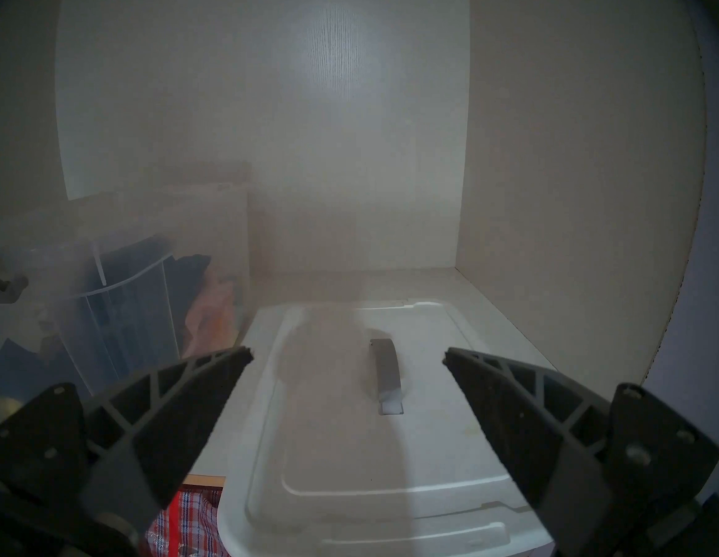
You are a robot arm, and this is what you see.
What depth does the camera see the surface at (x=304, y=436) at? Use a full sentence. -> Looking through the camera, the surface at (x=304, y=436) is about 0.282 m away.
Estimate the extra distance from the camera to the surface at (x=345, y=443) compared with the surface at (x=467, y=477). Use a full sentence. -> Seen from the camera, the surface at (x=345, y=443) lies further off than the surface at (x=467, y=477) by about 0.039 m.
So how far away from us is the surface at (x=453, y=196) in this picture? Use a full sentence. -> The surface at (x=453, y=196) sits 0.677 m from the camera.
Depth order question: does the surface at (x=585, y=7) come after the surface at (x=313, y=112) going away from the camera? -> no
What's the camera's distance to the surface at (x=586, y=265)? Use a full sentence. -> The surface at (x=586, y=265) has a depth from the camera of 0.324 m.
